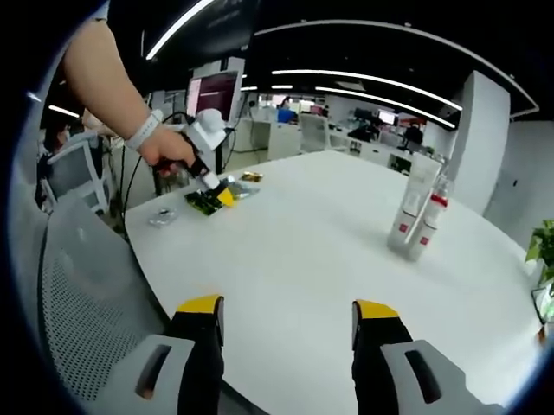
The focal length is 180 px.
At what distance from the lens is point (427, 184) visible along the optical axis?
10.22 inches

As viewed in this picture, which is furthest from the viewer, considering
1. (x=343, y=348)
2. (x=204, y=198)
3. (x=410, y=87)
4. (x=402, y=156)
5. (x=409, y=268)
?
(x=410, y=87)

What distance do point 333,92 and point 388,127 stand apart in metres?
2.041

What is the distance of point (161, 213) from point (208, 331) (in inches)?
13.73

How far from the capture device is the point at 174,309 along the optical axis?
6.55 inches

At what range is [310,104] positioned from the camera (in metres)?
4.915

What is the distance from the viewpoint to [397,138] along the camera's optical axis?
2.939 metres

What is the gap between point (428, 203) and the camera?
10.19 inches

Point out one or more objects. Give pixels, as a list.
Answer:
- grey mesh chair (82,303)

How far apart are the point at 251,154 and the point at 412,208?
3483 millimetres

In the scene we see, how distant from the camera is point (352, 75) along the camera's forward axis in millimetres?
3544

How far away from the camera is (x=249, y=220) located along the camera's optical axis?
343 millimetres

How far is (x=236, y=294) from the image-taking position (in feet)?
0.674

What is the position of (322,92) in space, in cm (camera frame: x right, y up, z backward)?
(105.0, 386.4, -469.2)

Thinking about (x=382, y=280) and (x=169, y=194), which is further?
(x=169, y=194)

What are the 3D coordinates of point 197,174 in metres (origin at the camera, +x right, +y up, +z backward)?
(-0.162, 0.076, -0.293)

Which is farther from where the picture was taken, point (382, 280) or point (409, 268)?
point (409, 268)

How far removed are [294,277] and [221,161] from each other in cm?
77.3
